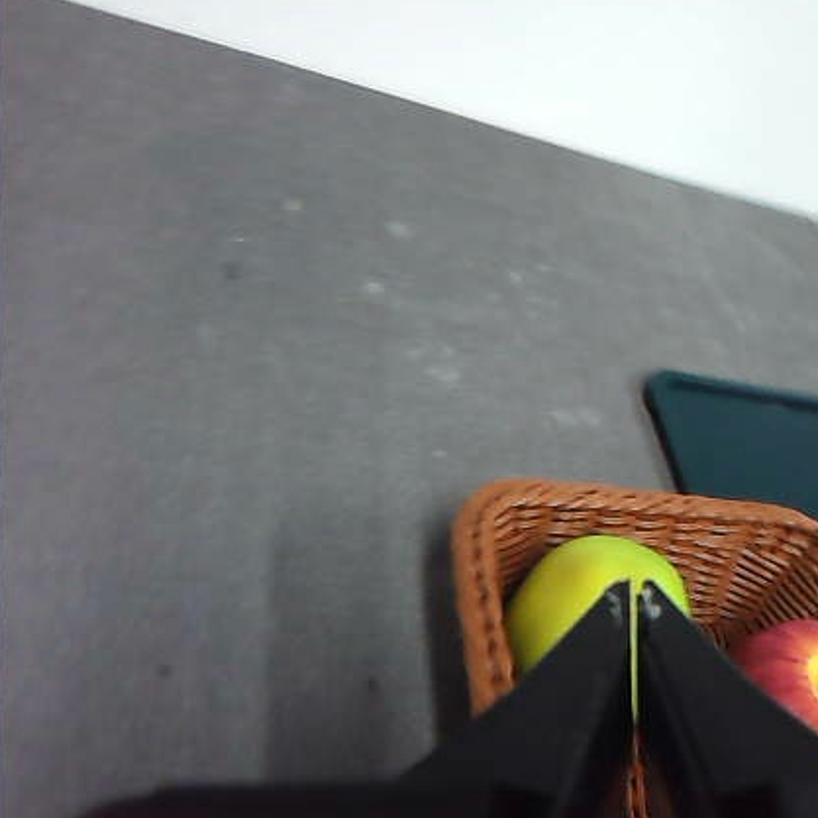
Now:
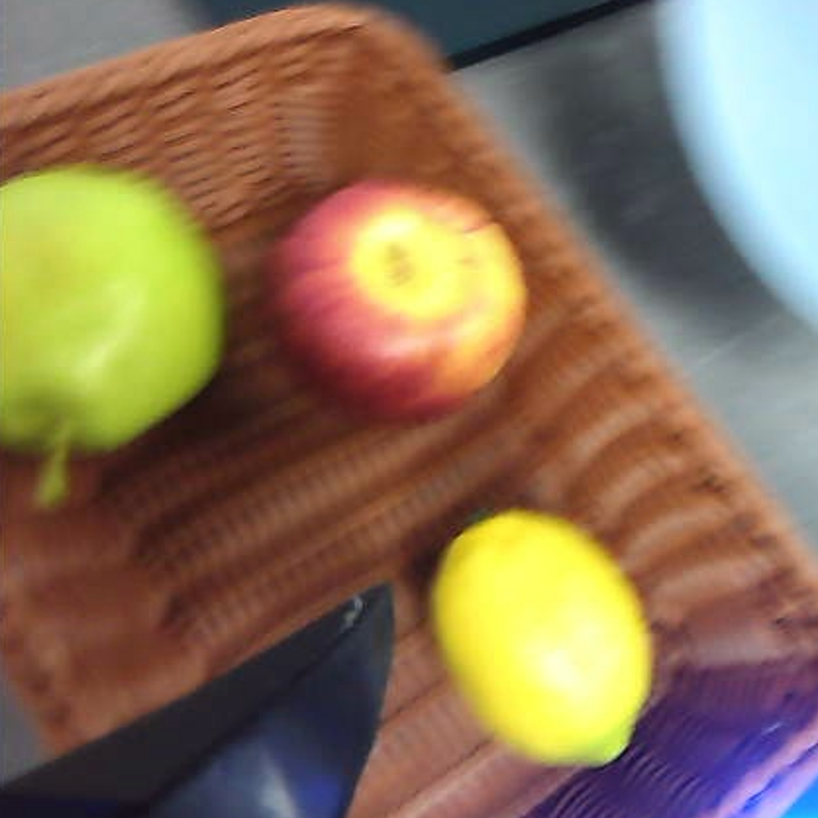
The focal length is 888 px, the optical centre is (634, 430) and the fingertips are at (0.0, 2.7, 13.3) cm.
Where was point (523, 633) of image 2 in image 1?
out of view
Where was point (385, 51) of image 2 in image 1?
out of view
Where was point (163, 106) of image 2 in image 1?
[679, 531]
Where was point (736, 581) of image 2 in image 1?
out of view
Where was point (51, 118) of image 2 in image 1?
[624, 512]
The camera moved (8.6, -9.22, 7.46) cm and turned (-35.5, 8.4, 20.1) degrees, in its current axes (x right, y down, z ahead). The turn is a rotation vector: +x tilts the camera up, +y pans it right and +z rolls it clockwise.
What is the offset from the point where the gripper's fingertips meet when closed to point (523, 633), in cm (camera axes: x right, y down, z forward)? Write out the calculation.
Match in image 1: out of view, so can't triangulate
Depth ≈ 25.0 cm
Right of the camera = (x − centre x) × depth / focal length = (523 − 634) × 25.0 / 888 = -3.1 cm
Down from the camera = (y − centre y) × depth / focal length = (633 − 430) × 25.0 / 888 = 5.7 cm
From the fingertips = (right, down, depth) − fingertips = (-3.1, 5.7, 25.0) − (0.0, 2.7, 13.3) = (-3.1, 3.0, 11.7) cm
Would closing now pinch that exact spot? no
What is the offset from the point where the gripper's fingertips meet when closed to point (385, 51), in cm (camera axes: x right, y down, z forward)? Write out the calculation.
Match in image 1: out of view, so can't triangulate
Depth ≈ 30.8 cm
Right of the camera = (x − centre x) × depth / focal length = (385 − 634) × 30.8 / 888 = -8.6 cm
Down from the camera = (y − centre y) × depth / focal length = (51 − 430) × 30.8 / 888 = -13.1 cm
From the fingertips = (right, down, depth) − fingertips = (-8.6, -13.1, 30.8) − (0.0, 2.7, 13.3) = (-8.6, -15.8, 17.5) cm
Would closing now pinch that exact spot? no
